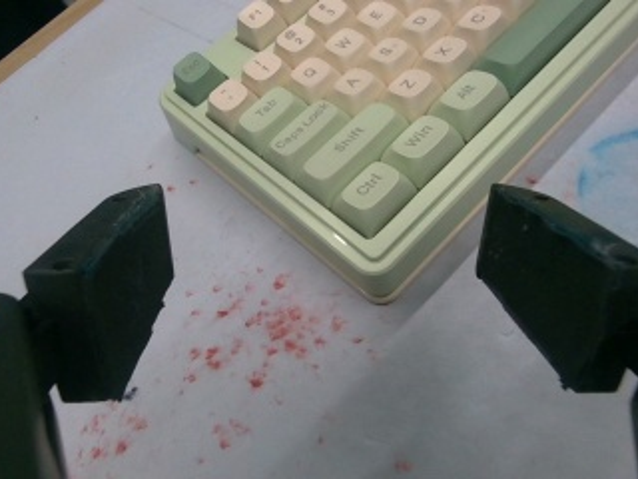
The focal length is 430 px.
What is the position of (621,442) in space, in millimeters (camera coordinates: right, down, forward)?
(76, 51, 109)

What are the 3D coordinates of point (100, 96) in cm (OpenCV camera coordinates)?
(-13.9, -9.0, 26.7)

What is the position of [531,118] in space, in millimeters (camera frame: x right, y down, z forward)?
(69, -39, 142)

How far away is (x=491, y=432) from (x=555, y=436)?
0.61 inches

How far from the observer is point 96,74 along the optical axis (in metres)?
0.283

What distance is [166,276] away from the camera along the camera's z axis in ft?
0.321

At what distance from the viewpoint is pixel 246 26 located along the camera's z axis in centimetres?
18.9

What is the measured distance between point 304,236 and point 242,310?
36 millimetres

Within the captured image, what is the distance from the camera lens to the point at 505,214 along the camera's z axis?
0.311ft

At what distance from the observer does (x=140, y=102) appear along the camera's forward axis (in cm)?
25.0

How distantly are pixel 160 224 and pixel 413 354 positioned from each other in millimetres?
85

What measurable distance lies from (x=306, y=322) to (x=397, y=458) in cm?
5.1

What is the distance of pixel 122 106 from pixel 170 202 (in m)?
0.096

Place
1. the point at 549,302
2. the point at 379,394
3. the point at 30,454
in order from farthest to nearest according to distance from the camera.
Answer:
the point at 379,394 > the point at 549,302 > the point at 30,454

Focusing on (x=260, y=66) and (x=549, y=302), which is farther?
(x=260, y=66)

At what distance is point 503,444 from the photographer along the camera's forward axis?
0.116 metres

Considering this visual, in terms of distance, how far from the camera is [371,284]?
0.135 metres

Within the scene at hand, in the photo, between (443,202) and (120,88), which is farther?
(120,88)

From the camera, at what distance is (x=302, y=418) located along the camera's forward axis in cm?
13.4

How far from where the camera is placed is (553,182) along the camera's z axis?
0.494 feet

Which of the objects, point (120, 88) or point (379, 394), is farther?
point (120, 88)

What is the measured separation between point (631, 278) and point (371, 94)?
4.35 inches

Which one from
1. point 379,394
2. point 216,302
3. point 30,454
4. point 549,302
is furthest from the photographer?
point 216,302
